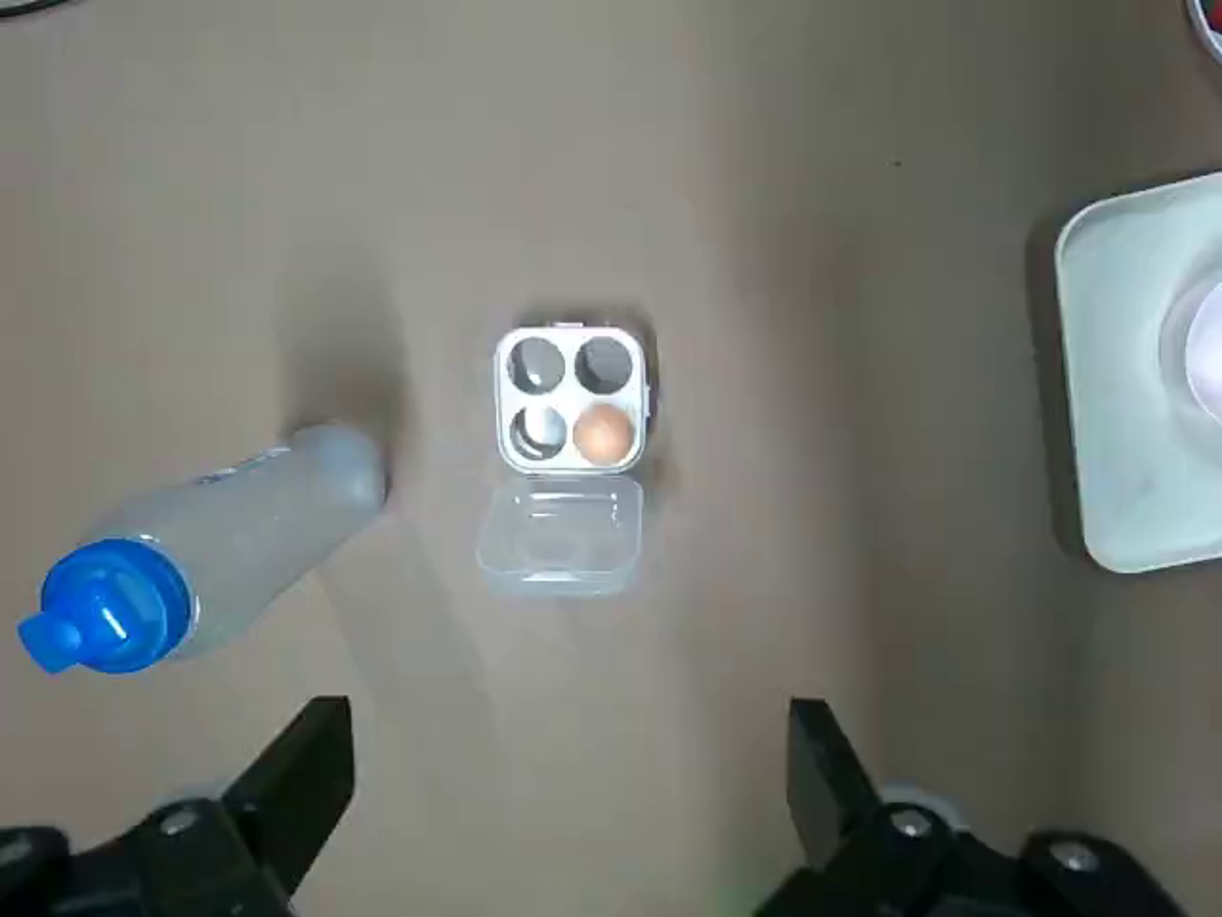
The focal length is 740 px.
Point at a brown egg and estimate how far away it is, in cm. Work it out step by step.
Pixel: (604, 428)
Edges: (590, 462), (617, 409)
Size in the image = sqrt((617 - 590)**2 + (462 - 409)**2) = 59 px
True size ~ 4.1 cm
Distance from the camera = focal length * true size / size in the image = 740 * 4.1 / 59 = 51.4 cm
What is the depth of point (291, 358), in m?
0.556
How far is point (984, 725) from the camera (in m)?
0.582
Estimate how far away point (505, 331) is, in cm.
54.1
